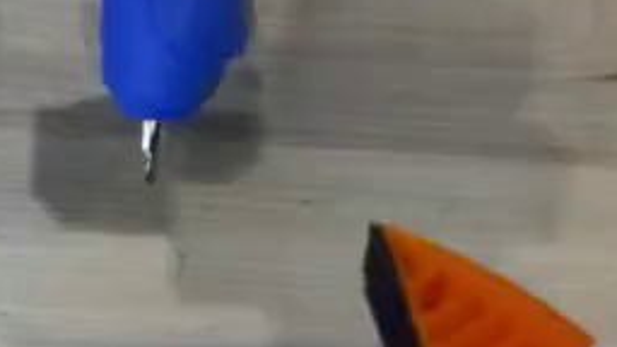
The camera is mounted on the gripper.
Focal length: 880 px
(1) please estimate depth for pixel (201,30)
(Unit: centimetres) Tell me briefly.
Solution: From the viewpoint of this photo, pixel (201,30) is 28 centimetres away.
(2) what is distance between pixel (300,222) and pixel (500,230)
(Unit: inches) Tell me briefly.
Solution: The straight-line distance between pixel (300,222) and pixel (500,230) is 3 inches.
